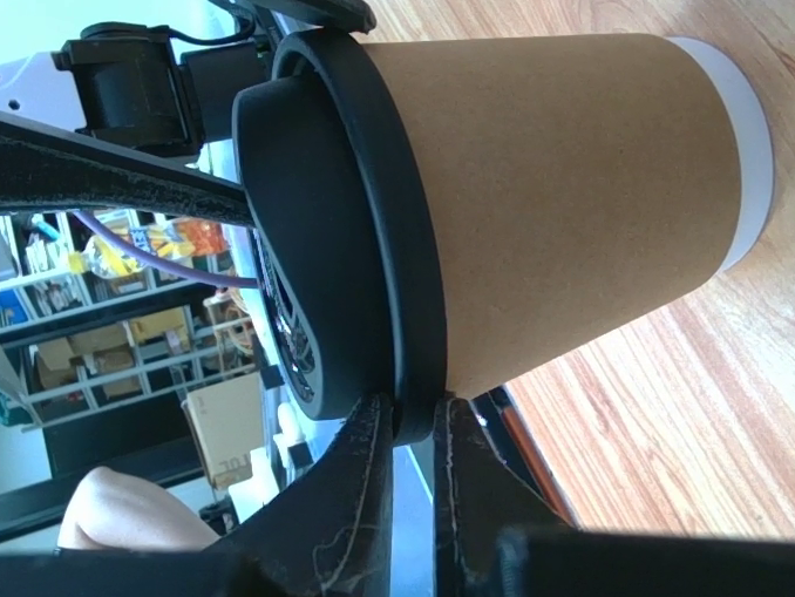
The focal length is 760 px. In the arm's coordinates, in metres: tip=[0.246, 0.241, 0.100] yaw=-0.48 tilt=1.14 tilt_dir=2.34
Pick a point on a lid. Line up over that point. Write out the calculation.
Lid: pixel (331, 221)
Going straight down, the gripper lands at: (535, 370)
Error right in the picture ≈ -0.008 m
Error up in the picture ≈ 0.040 m
Picture right, in the arm's axes = (cos(yaw), sin(yaw)) = (cos(-0.48), sin(-0.48)) = (0.887, -0.462)
Picture up, in the arm's axes = (-sin(yaw), cos(yaw)) = (0.462, 0.887)
Move = error right × picture right + error up × picture up = -0.008 × (0.887, -0.462) + 0.040 × (0.462, 0.887) = (0.011, 0.039) m
Target = tip + move = (0.246, 0.241) + (0.011, 0.039) = (0.257, 0.280) m
Distance to move = √(0.011² + 0.039²) = 0.041 m
Lined up before the move (within 0.02 m)? 0.041 ≥ 0.02, so no
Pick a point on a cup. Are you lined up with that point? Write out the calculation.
Cup: pixel (570, 204)
Going straight down, the gripper lands at: (535, 370)
Error right in the picture ≈ 0.000 m
Error up in the picture ≈ 0.036 m
Picture right, in the arm's axes = (cos(yaw), sin(yaw)) = (cos(-0.48), sin(-0.48)) = (0.887, -0.462)
Picture up, in the arm's axes = (-sin(yaw), cos(yaw)) = (0.462, 0.887)
Move = error right × picture right + error up × picture up = 0.000 × (0.887, -0.462) + 0.036 × (0.462, 0.887) = (0.017, 0.032) m
Target = tip + move = (0.246, 0.241) + (0.017, 0.032) = (0.263, 0.273) m
Distance to move = √(0.017² + 0.032²) = 0.036 m
Lined up (within 0.02 m)? 0.036 ≥ 0.02, so no
